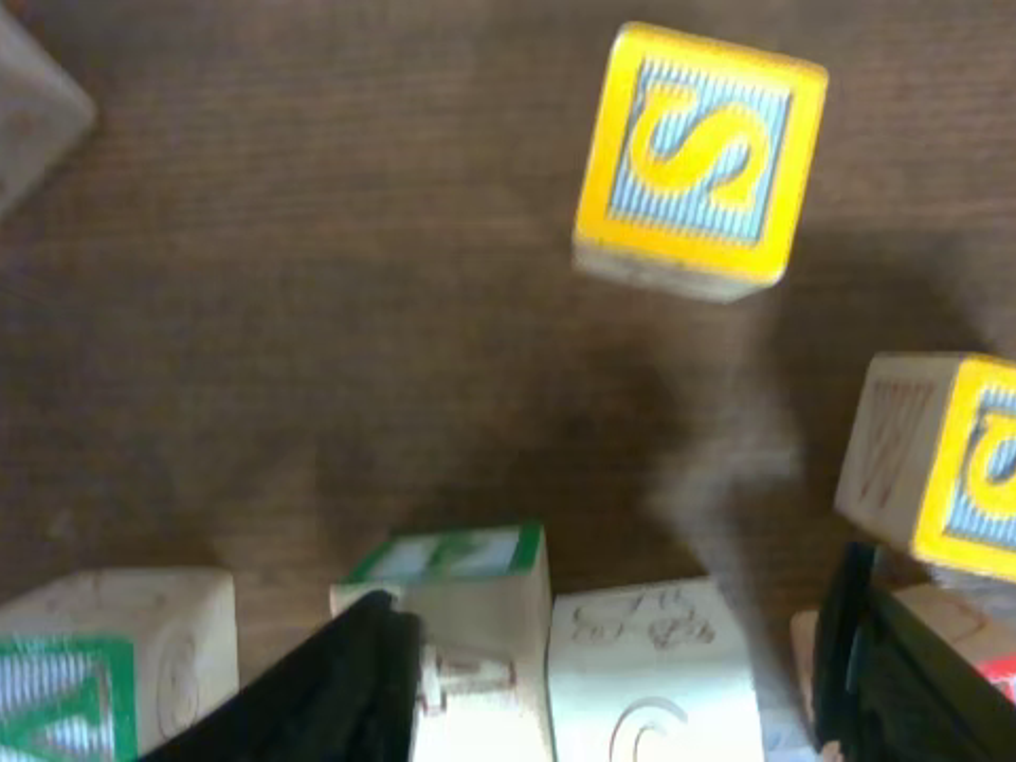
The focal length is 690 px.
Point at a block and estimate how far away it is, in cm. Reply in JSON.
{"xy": [710, 104], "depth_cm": 9.6}
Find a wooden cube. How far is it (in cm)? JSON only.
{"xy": [466, 578], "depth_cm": 10.0}
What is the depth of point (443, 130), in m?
0.126
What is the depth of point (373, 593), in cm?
8.7
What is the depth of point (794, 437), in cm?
12.9
